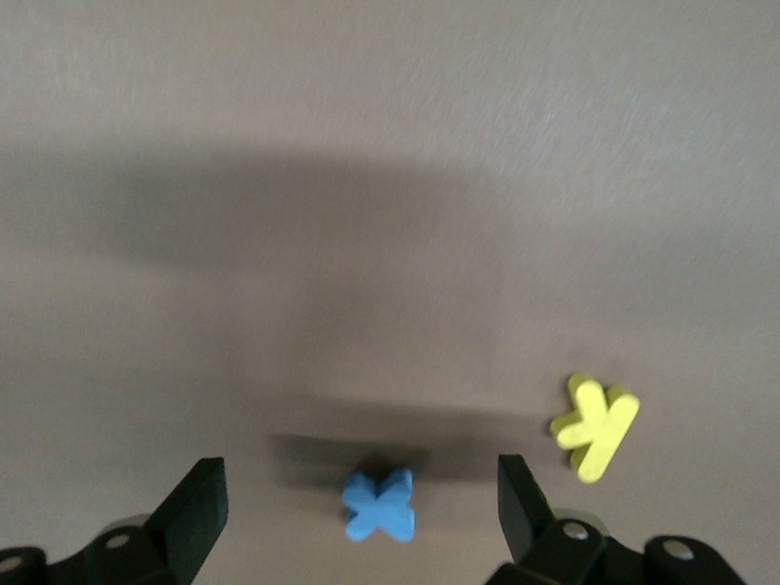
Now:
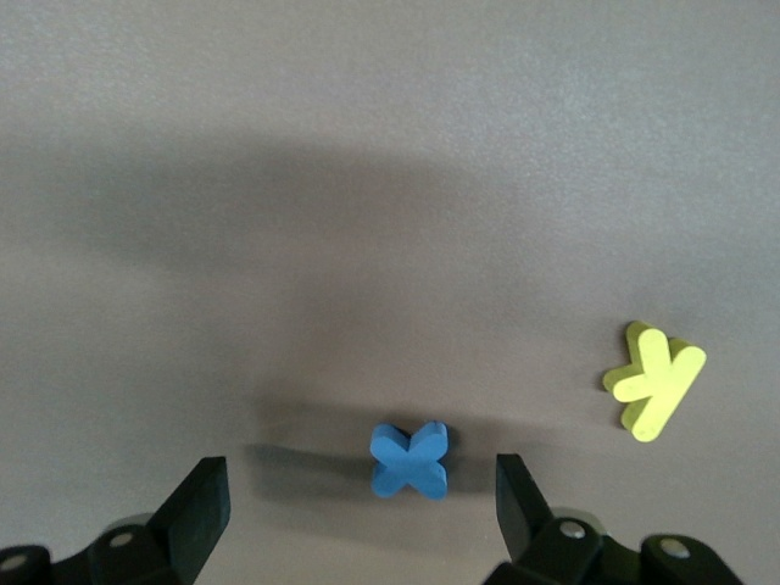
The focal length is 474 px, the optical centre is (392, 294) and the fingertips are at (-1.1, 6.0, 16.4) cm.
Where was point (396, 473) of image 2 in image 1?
[367, 517]
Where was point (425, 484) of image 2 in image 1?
[394, 526]
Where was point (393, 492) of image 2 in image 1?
[365, 534]
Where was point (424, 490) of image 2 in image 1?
[393, 531]
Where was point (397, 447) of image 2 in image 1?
[368, 494]
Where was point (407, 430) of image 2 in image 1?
[377, 476]
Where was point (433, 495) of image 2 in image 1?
[401, 535]
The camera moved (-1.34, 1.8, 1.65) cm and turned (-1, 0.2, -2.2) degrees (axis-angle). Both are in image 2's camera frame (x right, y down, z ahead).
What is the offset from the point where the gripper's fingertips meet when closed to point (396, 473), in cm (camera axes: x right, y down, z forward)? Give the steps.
Match in image 1: (367, 517)
Lens distortion: small
With the camera's turn undone = (367, 517) rotated by (1, -0.2, 2.2) degrees = (357, 506)
Disparity in x = 357 − 396 = -39 px
Pixels from centre = 357 − 392 = -35 px
Depth = (focal length × move right − pixels from centre × move ahead) / disparity = (474 × (-1.34) − (-35) × 1.65) / (-39) = (-635.16 − (-57.75)) / (-39) = -577.41 / (-39) = 14.8 cm
Right of the camera = (x − centre x) × depth / focal length = (396 − 392) × 14.8 / 474 = 0.1 cm
Down from the camera = (y − centre y) × depth / focal length = (473 − 294) × 14.8 / 474 = 5.6 cm
Offset = (right, down, depth) − fingertips = (0.1, 5.6, 14.8) − (-1.1, 6.0, 16.4) = (1.2, -0.4, -1.6) cm
Between the fingers? yes
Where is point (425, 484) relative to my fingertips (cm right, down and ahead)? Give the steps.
Match in image 1: (394, 526)
Lens distortion: small
With the camera's turn undone = (394, 526) rotated by (1, -0.2, 2.2) degrees = (384, 516)
Disparity in x = 384 − 425 = -41 px
Pixels from centre = 384 − 392 = -8 px
Depth = (focal length × move right − pixels from centre × move ahead) / disparity = (474 × (-1.34) − (-8) × 1.65) / (-41) = (-635.16 − (-13.2)) / (-41) = -621.96 / (-41) = 15.2 cm
Right of the camera = (x − centre x) × depth / focal length = (425 − 392) × 15.2 / 474 = 1.1 cm
Down from the camera = (y − centre y) × depth / focal length = (484 − 294) × 15.2 / 474 = 6.1 cm
Offset = (right, down, depth) − fingertips = (1.1, 6.1, 15.2) − (-1.1, 6.0, 16.4) = (2.2, 0.1, -1.2) cm
Between the fingers? maybe
